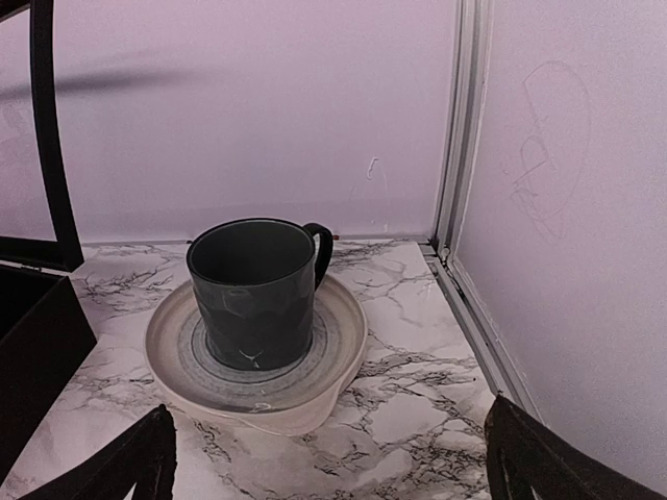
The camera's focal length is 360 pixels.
Check: pixel (475, 73) nearer than 24 inches to camera? Answer yes or no. Yes
Distance between pixel (475, 73) and pixel (402, 345) please
A rough figure will do. 12 inches
What's the distance to pixel (475, 255) from the camera position? A rough figure will do. 16 inches
Pixel (253, 398) to pixel (200, 306), how far? A rough figure will do. 3 inches
Estimate the distance between the camera and pixel (572, 302). A rough figure will do. 9 inches
How far apart, point to point, are pixel (475, 255) and pixel (98, 234)? A rough figure will do. 20 inches
